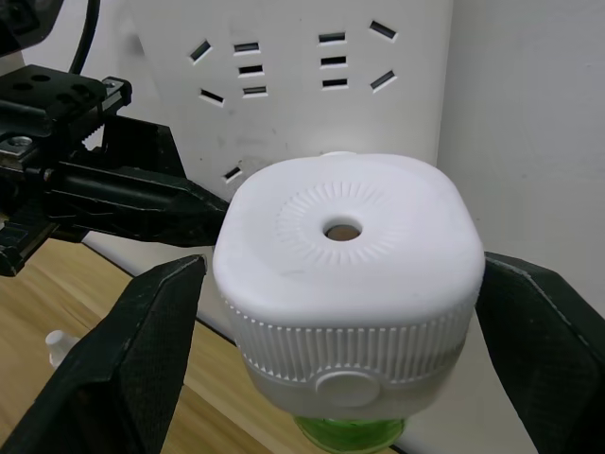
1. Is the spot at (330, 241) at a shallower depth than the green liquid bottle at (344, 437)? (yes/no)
yes
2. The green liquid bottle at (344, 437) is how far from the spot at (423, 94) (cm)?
10.0 centimetres
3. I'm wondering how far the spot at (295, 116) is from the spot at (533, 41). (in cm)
8.4 centimetres
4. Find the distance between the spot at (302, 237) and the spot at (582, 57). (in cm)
11.2 centimetres
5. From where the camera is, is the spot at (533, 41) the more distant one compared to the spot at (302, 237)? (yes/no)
yes
